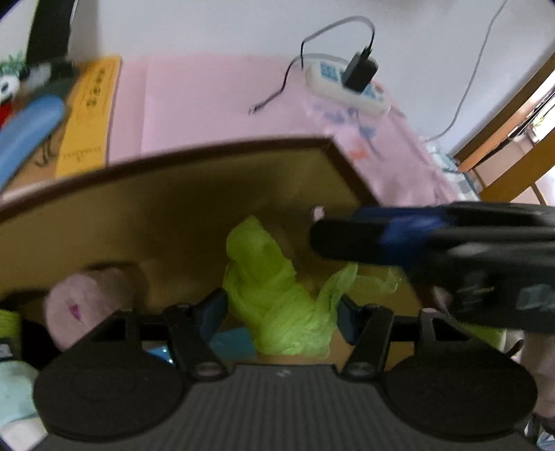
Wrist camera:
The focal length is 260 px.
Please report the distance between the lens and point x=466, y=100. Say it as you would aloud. Seven hundred twenty-four millimetres
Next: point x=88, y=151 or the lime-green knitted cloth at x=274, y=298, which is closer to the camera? The lime-green knitted cloth at x=274, y=298
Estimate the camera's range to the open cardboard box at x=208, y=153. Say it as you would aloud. One hundred nineteen millimetres
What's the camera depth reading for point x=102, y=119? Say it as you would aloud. Two hundred ten millimetres
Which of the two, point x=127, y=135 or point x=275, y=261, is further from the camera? Point x=127, y=135
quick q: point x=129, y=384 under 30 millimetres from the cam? No
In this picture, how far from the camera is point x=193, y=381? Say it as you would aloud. Fifty-six millimetres
